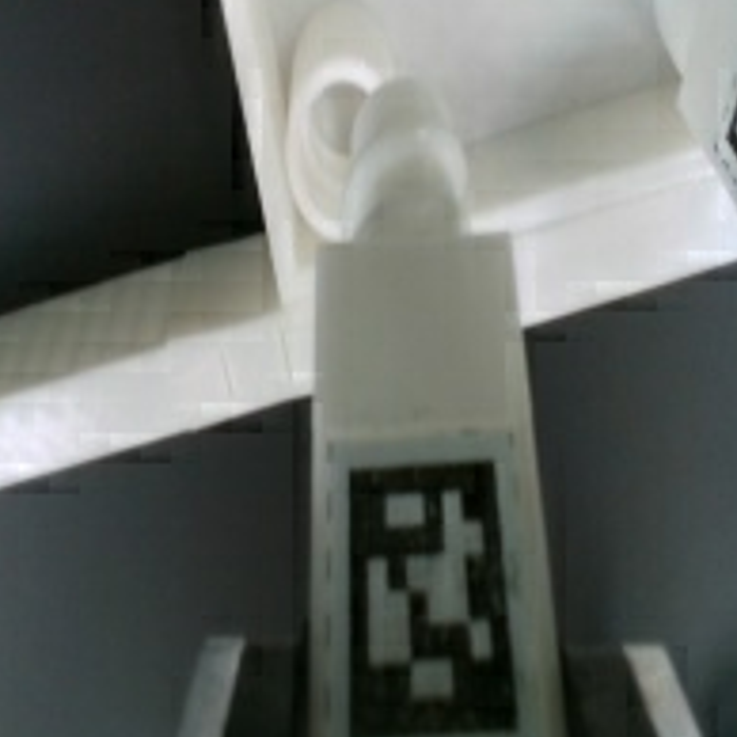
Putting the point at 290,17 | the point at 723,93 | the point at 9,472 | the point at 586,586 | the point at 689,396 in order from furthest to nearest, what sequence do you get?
1. the point at 586,586
2. the point at 689,396
3. the point at 9,472
4. the point at 290,17
5. the point at 723,93

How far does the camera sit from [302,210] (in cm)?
18.2

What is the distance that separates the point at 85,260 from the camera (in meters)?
0.214

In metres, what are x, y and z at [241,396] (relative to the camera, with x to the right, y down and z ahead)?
(-0.042, 0.005, 0.200)

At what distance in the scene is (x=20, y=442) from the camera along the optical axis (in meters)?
0.204

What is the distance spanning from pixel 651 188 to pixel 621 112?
0.020 m

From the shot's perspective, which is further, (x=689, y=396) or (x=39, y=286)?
(x=689, y=396)

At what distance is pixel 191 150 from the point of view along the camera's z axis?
0.660 ft

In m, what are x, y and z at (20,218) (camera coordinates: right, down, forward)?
(-0.117, -0.029, 0.208)

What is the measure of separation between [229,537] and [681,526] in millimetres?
208

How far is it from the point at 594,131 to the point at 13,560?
25.3 cm

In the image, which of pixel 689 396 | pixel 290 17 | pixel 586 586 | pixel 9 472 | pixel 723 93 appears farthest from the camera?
pixel 586 586

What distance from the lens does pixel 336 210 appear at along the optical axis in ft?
0.596

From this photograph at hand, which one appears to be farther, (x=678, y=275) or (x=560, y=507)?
(x=560, y=507)

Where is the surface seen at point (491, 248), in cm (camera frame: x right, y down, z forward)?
(1.8, -1.0, 8.8)

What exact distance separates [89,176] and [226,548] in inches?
4.25

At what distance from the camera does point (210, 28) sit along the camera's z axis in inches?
7.36

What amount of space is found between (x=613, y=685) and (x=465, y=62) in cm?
14.0

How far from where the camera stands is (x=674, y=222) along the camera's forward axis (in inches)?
7.28

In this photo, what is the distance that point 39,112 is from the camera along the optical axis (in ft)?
0.640

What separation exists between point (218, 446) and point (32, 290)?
0.239 feet

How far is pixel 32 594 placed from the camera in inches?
10.73
